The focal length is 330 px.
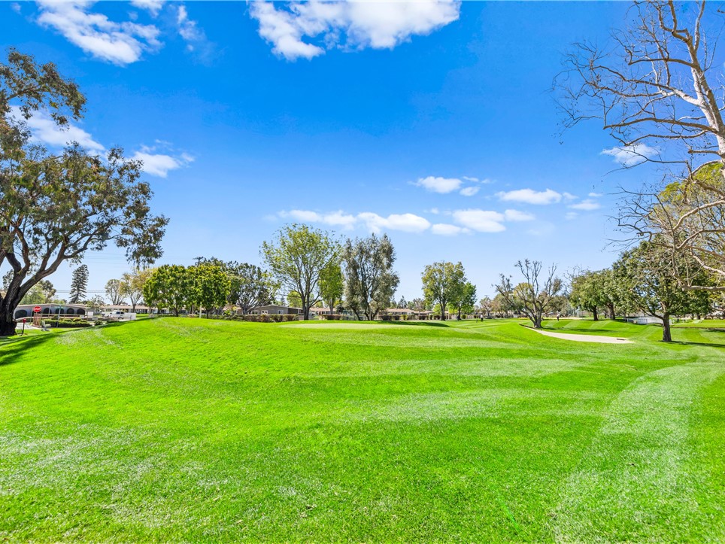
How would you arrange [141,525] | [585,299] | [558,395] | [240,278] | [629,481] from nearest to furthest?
[141,525], [629,481], [558,395], [585,299], [240,278]

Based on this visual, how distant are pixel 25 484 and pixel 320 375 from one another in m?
6.46

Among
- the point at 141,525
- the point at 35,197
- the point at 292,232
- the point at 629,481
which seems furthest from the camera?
the point at 292,232

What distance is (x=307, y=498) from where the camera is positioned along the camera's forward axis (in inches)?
153

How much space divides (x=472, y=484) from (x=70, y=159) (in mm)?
30493

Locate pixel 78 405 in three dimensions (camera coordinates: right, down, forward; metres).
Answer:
(-6.46, 3.05, 7.53)

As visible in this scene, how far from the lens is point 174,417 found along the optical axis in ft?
22.1

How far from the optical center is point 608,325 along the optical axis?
4959 cm

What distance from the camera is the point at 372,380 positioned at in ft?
30.6

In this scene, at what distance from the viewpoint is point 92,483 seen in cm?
418

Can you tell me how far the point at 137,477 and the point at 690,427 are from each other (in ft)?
29.0

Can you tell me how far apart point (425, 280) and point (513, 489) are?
76.9 meters

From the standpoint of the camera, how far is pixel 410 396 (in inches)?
314

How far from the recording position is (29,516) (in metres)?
3.56

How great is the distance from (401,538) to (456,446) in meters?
2.26

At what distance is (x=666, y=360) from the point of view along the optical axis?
580 inches

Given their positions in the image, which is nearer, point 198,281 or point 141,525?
point 141,525

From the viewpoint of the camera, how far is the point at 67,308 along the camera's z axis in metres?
65.0

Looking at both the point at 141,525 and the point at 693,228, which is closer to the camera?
the point at 141,525

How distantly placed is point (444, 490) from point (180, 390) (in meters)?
7.42

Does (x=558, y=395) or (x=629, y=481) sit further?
(x=558, y=395)

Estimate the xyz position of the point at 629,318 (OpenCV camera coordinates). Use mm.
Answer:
(53421, 9401, 67254)

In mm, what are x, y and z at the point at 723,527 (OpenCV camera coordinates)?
(3633, 2582, 3397)
